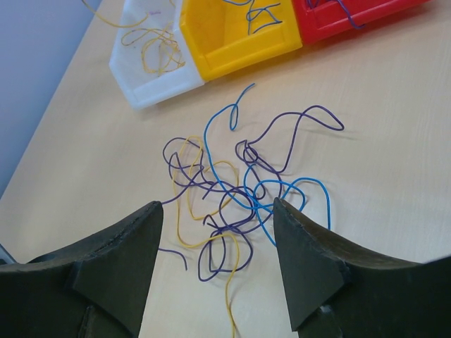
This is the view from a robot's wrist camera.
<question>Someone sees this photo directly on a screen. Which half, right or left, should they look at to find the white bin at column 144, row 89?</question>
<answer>left</answer>
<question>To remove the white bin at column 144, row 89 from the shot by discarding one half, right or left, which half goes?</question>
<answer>left</answer>
